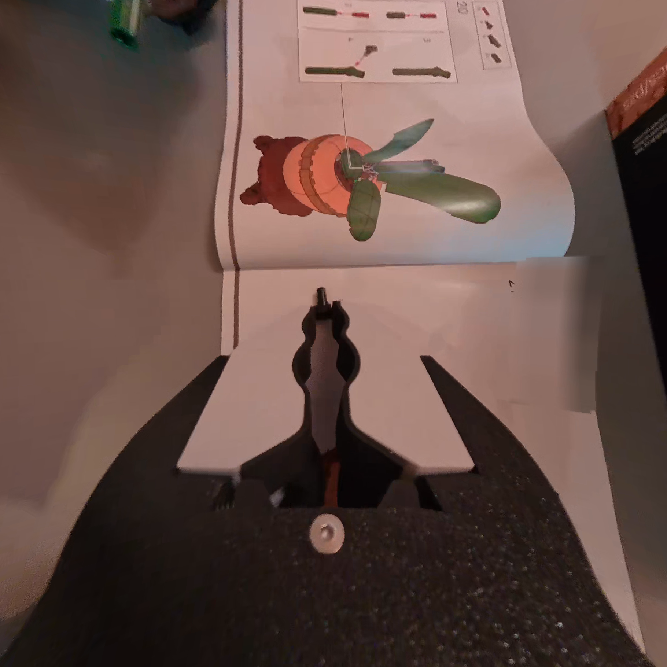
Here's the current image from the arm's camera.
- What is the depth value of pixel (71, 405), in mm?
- 133 mm
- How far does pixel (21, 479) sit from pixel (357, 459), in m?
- 0.153 m
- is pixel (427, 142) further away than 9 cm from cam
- Yes
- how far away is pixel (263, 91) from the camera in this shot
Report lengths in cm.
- 17.1 cm
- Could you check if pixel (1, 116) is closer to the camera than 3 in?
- No
